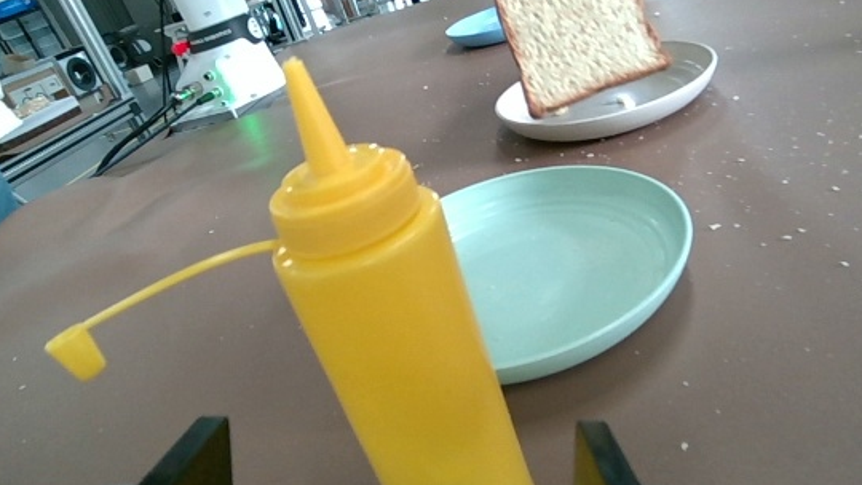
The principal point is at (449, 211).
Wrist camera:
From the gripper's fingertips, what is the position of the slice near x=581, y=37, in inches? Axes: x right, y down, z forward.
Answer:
(4.7, -8.0, 13.6)
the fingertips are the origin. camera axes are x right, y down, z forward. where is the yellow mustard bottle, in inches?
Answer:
(-0.4, -1.9, -0.6)
